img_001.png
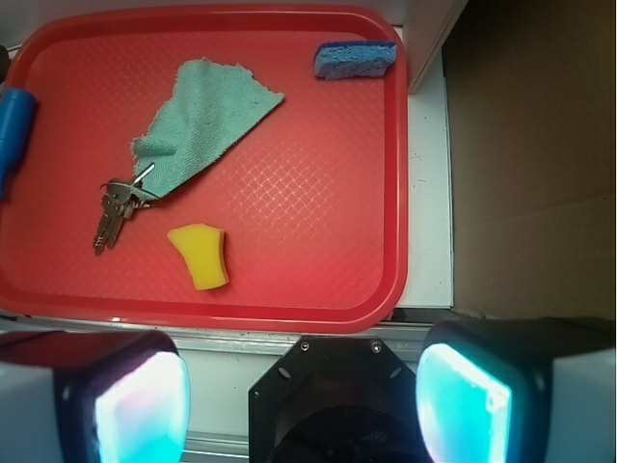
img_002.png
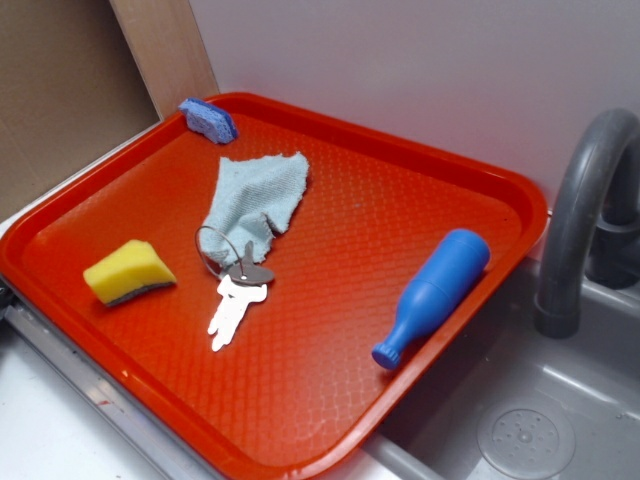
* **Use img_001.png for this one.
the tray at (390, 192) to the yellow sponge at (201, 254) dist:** 17.4 cm.
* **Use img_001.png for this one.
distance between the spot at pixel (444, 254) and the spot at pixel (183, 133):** 26.5 cm.
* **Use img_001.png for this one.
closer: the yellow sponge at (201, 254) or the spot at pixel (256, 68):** The yellow sponge at (201, 254).
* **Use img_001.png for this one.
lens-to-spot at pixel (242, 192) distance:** 29.4 cm.
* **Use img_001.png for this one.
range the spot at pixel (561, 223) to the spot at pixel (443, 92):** 19.4 cm.
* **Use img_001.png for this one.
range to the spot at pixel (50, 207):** 30.4 cm.
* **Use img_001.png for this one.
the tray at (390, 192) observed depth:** 28.6 cm.
